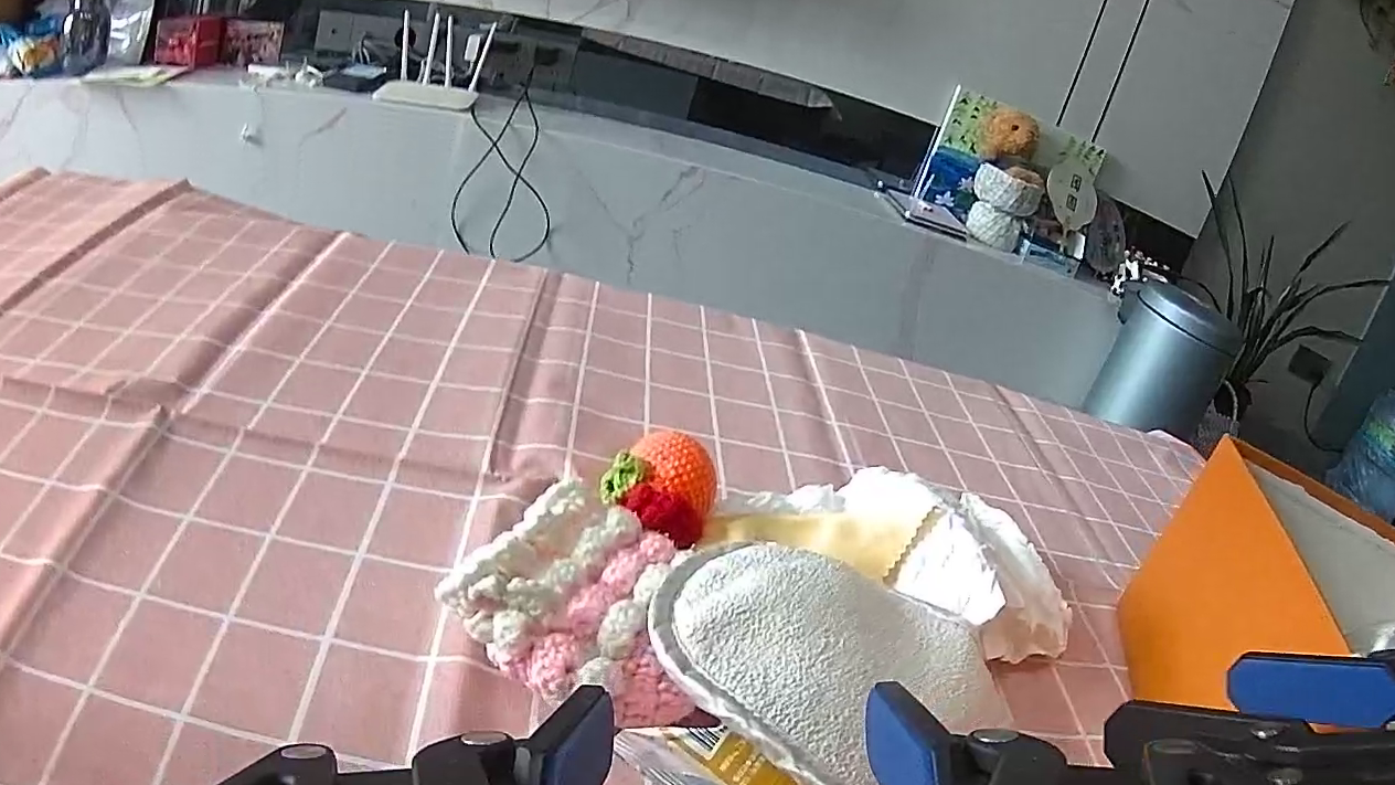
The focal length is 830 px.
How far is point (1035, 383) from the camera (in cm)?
174.1
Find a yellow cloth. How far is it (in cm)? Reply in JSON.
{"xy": [874, 543], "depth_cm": 35.2}
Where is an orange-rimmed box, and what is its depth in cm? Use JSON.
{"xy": [1260, 559], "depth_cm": 29.4}
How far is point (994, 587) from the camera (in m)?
0.324
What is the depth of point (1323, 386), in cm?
208.1
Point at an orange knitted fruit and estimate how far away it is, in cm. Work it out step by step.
Pixel: (683, 469)
Endpoints: (642, 437), (715, 491)
Size in the image = √((715 - 642)² + (491 - 437)²) = 91 px
True size ≈ 3.8 cm
Depth = focal length · true size / size in the image = 830 · 3.8 / 91 = 34.7 cm
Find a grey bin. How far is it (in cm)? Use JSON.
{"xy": [1174, 349], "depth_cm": 146.1}
